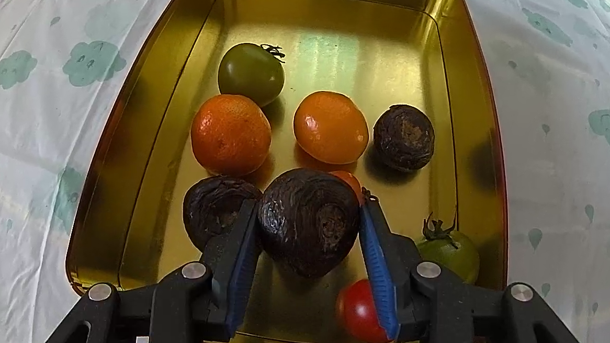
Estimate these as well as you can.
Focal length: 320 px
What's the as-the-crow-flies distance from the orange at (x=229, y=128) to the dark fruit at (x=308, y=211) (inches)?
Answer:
About 2.4 inches.
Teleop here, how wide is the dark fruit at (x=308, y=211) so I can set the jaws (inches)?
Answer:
roughly 1.4 inches
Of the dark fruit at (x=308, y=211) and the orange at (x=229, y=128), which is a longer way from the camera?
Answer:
I think the orange.
